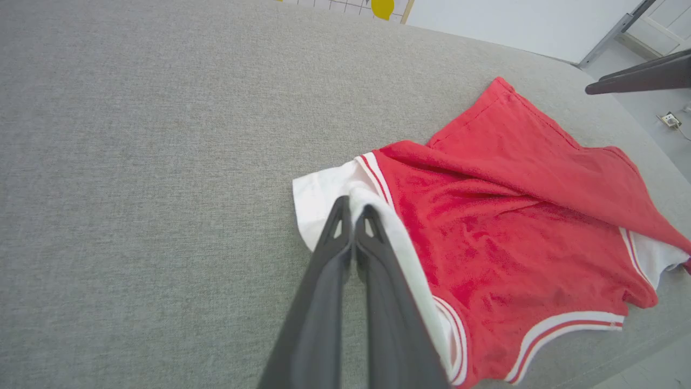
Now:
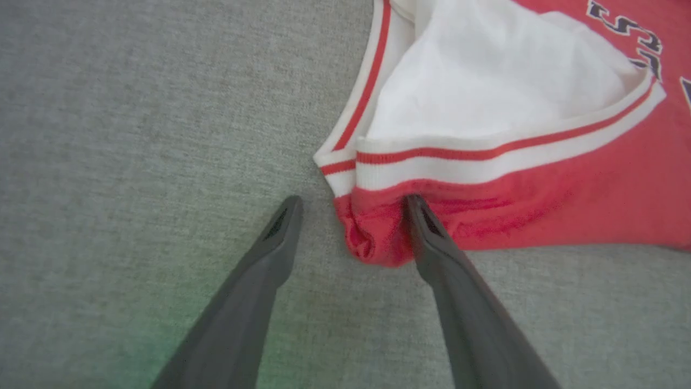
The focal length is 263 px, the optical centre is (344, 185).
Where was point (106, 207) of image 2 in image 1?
[106, 192]
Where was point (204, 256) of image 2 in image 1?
[163, 206]
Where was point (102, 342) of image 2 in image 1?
[110, 255]
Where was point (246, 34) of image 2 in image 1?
[173, 105]
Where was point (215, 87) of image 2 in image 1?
[159, 131]
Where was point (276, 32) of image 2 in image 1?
[189, 102]
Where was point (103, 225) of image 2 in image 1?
[106, 200]
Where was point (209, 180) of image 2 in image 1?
[162, 172]
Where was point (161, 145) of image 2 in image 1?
[134, 160]
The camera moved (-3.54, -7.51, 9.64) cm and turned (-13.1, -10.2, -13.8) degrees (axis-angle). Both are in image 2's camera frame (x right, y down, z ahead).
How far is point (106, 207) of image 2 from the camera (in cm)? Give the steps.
Same point in image 1: (106, 192)
Lens distortion: too large to triangulate
Depth by eye ≈ 8.5 cm
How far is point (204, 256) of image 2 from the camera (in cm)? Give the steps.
Same point in image 1: (163, 206)
Lens distortion: small
With the camera's turn undone = (163, 206) rotated by (13.1, 10.2, 13.8) degrees = (229, 111)
Parallax in y = 111 - 256 = -145 px
Pixels from centre = 111 - 185 = -74 px
Depth = (focal length · move down - pixels from centre · move ahead) / parallax = (263 · (-7.51) - (-74) · 9.64) / (-145) = (-1975.13 - (-713.36)) / (-145) = -1261.77 / (-145) = 8.7 cm
